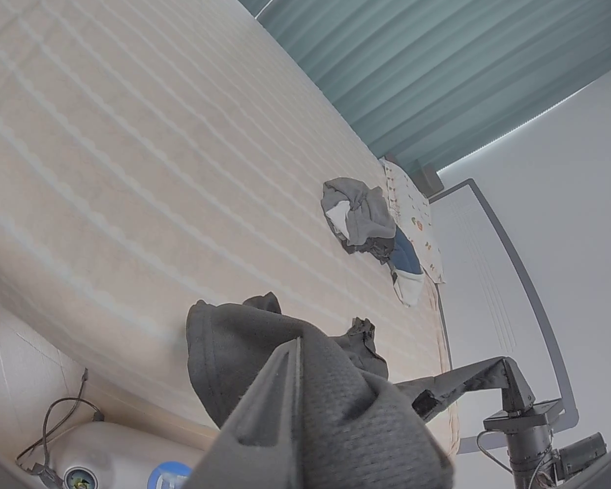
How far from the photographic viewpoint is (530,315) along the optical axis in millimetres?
806

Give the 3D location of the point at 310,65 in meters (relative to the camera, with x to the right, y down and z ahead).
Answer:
(0.032, -1.159, 1.414)

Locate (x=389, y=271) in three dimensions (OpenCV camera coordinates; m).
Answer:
(0.299, 0.099, 0.886)

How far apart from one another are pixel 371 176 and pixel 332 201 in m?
0.592

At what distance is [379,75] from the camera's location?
1.392 metres

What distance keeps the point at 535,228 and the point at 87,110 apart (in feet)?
5.321

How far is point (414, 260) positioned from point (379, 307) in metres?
0.235

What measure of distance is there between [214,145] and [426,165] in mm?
1814

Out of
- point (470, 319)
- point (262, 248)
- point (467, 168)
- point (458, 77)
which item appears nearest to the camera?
point (262, 248)

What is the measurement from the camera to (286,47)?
1.348 m

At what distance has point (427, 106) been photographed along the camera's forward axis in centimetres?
148.7

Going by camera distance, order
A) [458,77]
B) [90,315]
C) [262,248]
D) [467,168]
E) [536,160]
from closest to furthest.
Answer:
[90,315]
[262,248]
[536,160]
[458,77]
[467,168]

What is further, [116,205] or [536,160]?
[536,160]

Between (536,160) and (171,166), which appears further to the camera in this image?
(536,160)

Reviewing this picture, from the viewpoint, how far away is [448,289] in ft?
3.809

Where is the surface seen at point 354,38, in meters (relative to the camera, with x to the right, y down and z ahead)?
(0.306, -1.255, 1.247)

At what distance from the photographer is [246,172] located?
1.664 ft

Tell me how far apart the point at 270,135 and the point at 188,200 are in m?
0.362

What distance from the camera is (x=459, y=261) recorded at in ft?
3.960

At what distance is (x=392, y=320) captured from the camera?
0.750 metres

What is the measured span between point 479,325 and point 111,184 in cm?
127.3

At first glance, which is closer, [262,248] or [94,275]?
[94,275]

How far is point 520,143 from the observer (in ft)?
4.301
